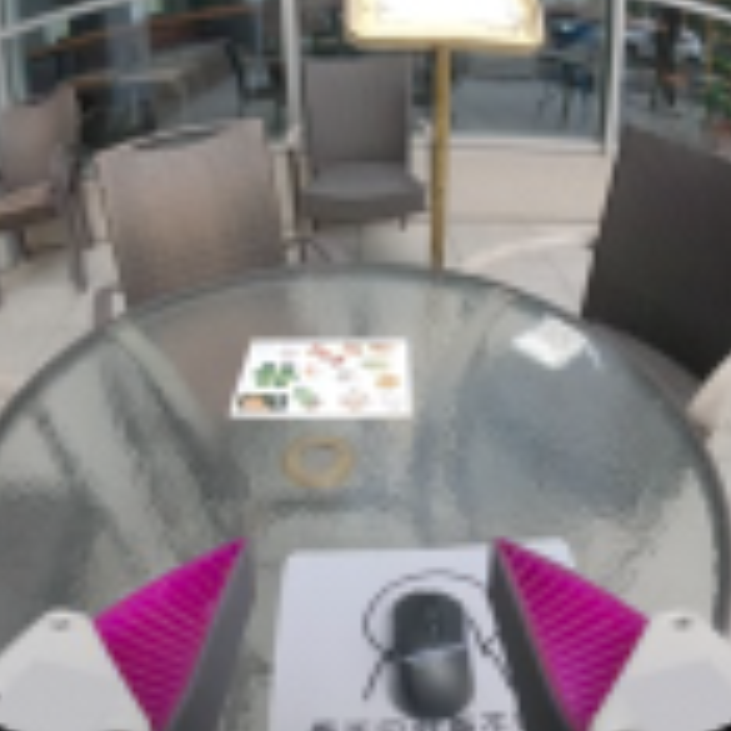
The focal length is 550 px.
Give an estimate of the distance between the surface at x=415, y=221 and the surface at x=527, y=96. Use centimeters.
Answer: 102.3 cm
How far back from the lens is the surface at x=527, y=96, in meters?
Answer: 2.773 m
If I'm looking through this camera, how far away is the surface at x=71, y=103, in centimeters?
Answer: 238.3 cm
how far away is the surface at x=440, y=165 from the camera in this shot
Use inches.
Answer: 49.0 in
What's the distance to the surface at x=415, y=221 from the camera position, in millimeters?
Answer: 2834 mm
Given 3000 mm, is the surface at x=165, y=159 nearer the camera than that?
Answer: yes
